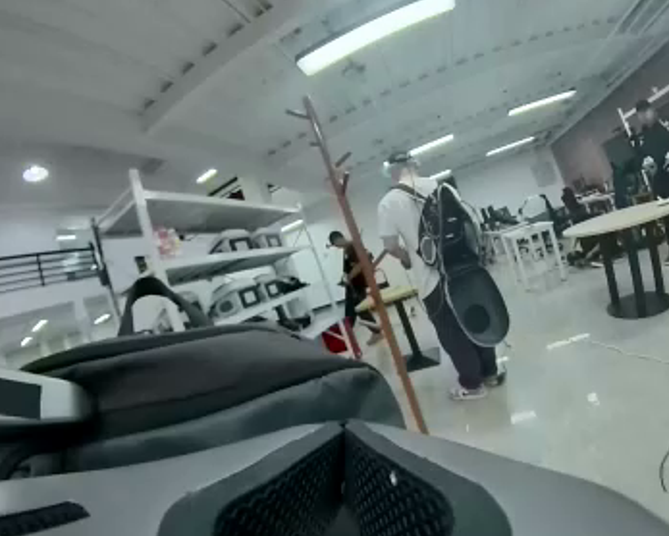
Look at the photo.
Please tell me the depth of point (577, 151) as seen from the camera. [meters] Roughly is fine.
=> ~4.3 metres.
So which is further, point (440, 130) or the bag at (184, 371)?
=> Point (440, 130).
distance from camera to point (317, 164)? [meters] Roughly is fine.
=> ~4.8 metres.
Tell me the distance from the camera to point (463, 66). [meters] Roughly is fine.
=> ~2.9 metres.
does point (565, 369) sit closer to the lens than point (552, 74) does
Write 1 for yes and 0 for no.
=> 1
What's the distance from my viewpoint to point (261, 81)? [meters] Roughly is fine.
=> ~2.3 metres.
